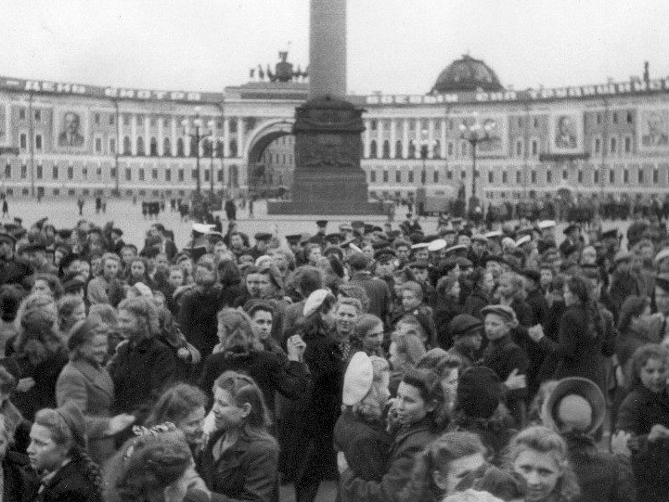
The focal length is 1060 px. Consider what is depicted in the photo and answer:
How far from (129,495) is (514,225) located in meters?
20.2

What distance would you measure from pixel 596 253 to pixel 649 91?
170 feet

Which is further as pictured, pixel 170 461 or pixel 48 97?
pixel 48 97

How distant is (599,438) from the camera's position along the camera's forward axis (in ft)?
14.9

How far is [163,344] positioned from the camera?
611cm

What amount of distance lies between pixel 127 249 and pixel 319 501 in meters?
5.39

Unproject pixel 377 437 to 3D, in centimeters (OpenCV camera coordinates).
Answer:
(18, 77, 436)

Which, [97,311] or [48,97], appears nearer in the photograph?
[97,311]

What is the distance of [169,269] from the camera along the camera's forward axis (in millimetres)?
10285

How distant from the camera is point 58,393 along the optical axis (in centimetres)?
539

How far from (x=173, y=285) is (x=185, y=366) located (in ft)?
11.6

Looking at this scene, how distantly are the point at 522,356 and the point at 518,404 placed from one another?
53 cm

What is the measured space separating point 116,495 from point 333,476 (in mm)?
3496

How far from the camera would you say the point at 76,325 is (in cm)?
564

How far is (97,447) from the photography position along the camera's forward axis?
4.57 m

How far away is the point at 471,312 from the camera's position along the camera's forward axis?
27.8ft

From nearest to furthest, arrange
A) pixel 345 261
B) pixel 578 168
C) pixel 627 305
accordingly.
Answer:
pixel 627 305
pixel 345 261
pixel 578 168

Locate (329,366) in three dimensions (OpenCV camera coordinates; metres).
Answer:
(-0.03, 0.69, 6.36)

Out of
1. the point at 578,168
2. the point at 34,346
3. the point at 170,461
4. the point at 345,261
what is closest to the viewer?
the point at 170,461

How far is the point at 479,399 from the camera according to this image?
447 cm

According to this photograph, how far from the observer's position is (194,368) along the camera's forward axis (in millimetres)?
7145

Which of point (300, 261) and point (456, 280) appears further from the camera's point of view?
point (300, 261)

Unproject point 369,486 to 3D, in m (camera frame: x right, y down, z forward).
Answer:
(0.14, 0.93, 4.17)
